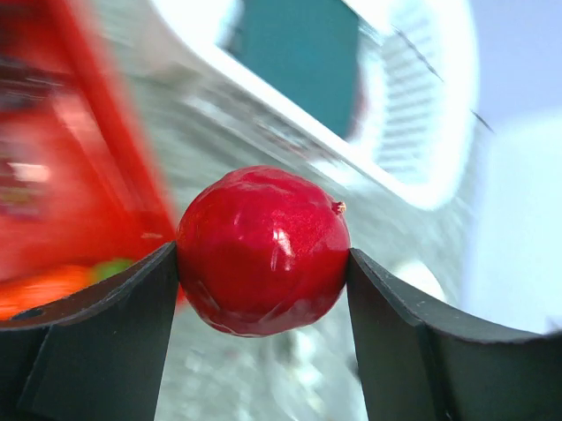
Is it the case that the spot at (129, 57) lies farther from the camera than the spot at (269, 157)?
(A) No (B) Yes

(A) No

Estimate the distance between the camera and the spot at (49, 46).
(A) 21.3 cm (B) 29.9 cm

(B) 29.9 cm

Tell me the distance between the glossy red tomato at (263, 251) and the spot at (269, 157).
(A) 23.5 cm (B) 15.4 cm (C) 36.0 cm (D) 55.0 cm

(C) 36.0 cm

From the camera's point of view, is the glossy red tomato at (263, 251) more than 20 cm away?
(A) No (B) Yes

(A) No

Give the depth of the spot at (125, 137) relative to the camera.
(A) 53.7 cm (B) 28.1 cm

(B) 28.1 cm

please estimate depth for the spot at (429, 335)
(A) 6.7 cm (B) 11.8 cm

(A) 6.7 cm

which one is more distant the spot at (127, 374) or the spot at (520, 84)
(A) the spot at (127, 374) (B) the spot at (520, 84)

(B) the spot at (520, 84)

